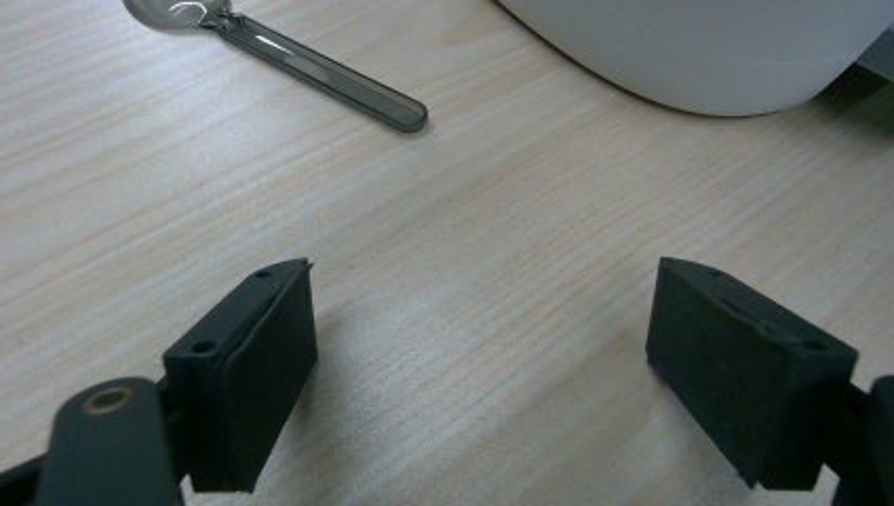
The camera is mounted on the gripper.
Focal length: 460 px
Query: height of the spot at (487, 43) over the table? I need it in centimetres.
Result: 0.0 centimetres
